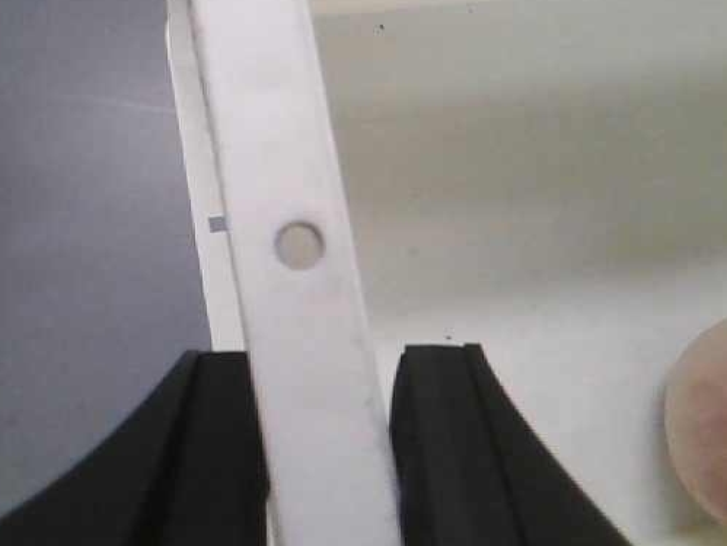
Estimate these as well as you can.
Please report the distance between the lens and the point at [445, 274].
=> It's about 322 millimeters away.
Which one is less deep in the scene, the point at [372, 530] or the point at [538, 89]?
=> The closer one is the point at [372, 530].
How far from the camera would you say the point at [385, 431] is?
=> The camera is 91 millimeters from the point at [385, 431].
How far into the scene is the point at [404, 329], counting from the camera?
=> Roughly 312 millimeters.
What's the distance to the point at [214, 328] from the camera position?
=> Looks like 305 millimeters.
